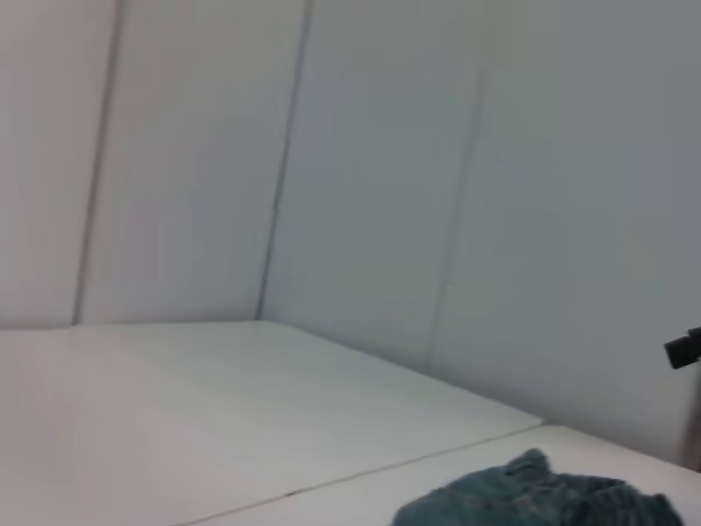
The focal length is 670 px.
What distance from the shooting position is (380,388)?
953 millimetres

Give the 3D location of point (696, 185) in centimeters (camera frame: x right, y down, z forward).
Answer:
(45.1, -10.3, 86.1)

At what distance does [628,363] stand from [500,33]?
1.725ft

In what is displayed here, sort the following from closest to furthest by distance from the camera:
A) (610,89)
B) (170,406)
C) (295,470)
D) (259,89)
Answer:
(295,470) → (170,406) → (610,89) → (259,89)

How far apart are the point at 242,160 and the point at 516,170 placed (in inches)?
18.90

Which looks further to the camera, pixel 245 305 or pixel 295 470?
pixel 245 305

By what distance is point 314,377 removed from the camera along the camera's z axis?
95.2 centimetres

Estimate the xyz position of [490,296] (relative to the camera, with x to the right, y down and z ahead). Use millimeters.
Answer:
(228, 47, 1035)

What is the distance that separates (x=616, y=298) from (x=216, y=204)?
666 millimetres

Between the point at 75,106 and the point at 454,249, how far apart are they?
60.8 cm

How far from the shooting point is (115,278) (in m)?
1.07

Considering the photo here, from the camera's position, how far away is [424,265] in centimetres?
111.0

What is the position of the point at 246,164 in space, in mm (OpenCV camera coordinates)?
(-173, -183, 1206)

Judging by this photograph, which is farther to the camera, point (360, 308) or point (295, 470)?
point (360, 308)

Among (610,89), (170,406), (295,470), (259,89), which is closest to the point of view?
(295,470)

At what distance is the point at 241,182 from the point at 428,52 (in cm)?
39.5

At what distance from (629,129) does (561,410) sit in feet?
1.32

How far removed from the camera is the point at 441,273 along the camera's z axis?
3.573 feet

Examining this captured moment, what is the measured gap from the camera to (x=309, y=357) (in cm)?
106.9

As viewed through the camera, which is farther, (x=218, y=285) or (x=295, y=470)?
(x=218, y=285)

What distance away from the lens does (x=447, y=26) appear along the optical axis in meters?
1.09

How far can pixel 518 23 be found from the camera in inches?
40.05

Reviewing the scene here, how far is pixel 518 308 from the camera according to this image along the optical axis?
1.01 metres
